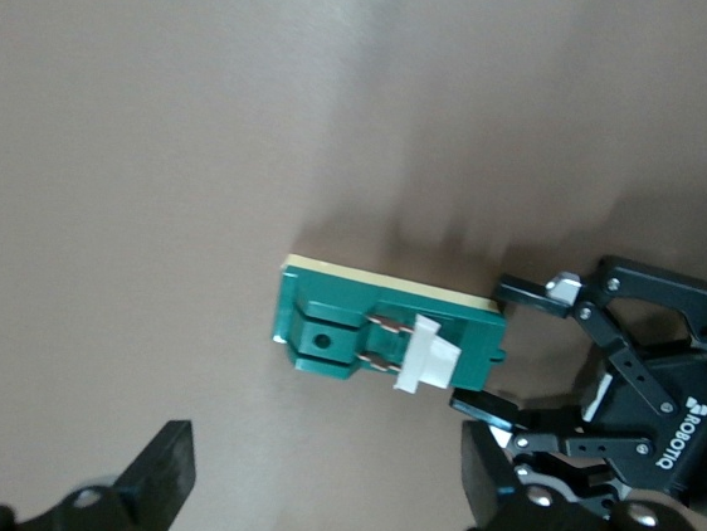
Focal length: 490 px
Which is closer to where the photo was taken from, point [302, 76] or point [438, 527]? Answer: point [302, 76]
what is distance between point [479, 522] and point [539, 59]
Report lengths in centimeters. Answer: 19.8 centimetres
Which is nearest the camera out of point [448, 165] and point [479, 522]? Answer: point [479, 522]
What's the camera depth reading for point [432, 327], in centimeters? Answer: 24.2 centimetres
